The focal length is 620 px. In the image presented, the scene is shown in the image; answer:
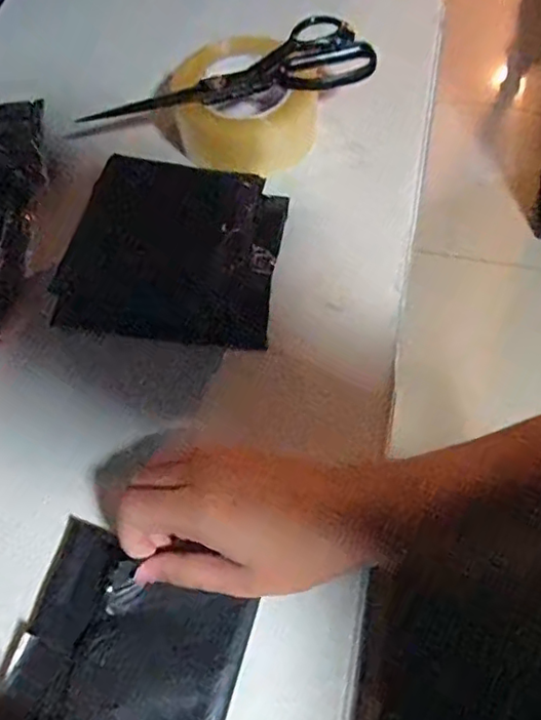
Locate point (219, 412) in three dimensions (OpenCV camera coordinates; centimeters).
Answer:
(-3.6, 3.6, 42.9)

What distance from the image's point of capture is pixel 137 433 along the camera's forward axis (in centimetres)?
42.4

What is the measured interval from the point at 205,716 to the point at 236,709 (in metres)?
0.224

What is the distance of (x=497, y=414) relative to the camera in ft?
4.401

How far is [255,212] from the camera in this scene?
49.6cm

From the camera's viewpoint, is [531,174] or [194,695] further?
[531,174]

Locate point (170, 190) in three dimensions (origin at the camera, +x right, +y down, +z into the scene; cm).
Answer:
(-7.9, -13.5, 49.3)

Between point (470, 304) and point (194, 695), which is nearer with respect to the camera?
point (194, 695)

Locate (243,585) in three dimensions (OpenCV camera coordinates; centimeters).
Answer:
(-1.5, 12.3, 34.1)

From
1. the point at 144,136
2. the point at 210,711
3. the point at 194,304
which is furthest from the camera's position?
the point at 144,136

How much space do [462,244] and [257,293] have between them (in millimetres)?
1029

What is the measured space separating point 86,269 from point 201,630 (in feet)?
0.920

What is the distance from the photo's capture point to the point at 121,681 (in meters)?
0.343

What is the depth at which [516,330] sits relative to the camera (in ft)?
4.479

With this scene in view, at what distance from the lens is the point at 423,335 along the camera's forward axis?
4.455 ft

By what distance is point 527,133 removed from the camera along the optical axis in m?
1.516

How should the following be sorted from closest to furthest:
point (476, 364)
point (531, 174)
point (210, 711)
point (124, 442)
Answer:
1. point (210, 711)
2. point (124, 442)
3. point (476, 364)
4. point (531, 174)

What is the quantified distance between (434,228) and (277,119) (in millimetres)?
936

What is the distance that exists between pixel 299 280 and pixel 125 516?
0.230m

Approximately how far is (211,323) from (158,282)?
2.19 inches

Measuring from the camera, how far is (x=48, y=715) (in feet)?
1.114

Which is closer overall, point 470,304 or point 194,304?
point 194,304

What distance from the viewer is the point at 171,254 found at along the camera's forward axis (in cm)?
48.3
